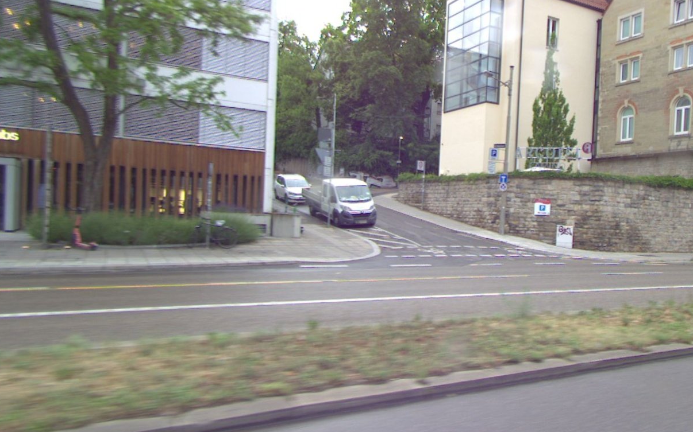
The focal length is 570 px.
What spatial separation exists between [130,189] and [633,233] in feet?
84.8

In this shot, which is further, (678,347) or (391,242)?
(391,242)

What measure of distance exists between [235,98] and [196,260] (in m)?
13.6

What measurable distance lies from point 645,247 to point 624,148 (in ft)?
35.6

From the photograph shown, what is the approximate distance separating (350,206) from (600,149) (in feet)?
72.4

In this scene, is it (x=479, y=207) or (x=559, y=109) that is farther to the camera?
(x=559, y=109)

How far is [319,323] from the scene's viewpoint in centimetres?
677

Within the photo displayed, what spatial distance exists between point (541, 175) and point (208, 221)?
17091 millimetres

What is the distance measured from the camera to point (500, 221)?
29053 mm

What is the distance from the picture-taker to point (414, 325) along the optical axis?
6.66m

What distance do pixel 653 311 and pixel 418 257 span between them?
11421 mm

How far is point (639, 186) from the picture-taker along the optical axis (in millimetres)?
29027

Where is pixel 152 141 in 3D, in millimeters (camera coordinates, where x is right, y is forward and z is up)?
(-8665, 26848, 3217)

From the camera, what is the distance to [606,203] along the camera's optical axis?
2803cm

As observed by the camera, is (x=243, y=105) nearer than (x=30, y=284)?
No

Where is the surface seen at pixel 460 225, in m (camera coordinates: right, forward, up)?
(6.15, 29.92, -0.47)

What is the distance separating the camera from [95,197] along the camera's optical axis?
21273mm

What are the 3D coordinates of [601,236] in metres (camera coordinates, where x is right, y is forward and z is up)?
(13.14, 27.87, -0.97)

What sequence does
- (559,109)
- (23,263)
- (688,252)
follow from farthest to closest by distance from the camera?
(559,109)
(688,252)
(23,263)

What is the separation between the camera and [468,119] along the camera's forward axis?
131 ft

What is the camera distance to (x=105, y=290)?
10.8 meters

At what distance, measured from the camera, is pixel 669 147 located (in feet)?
109

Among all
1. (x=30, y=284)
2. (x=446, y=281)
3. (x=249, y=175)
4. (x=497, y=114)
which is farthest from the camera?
(x=497, y=114)
